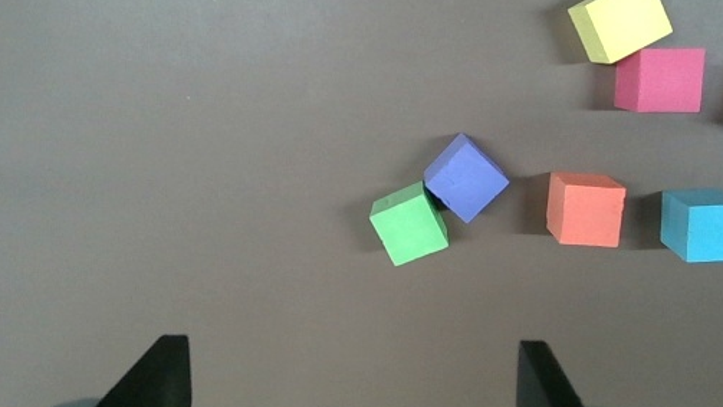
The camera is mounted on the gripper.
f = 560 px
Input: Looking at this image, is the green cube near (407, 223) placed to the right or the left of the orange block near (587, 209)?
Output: left
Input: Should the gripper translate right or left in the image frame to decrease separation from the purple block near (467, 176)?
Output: right
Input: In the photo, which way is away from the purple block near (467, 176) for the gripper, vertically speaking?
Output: down
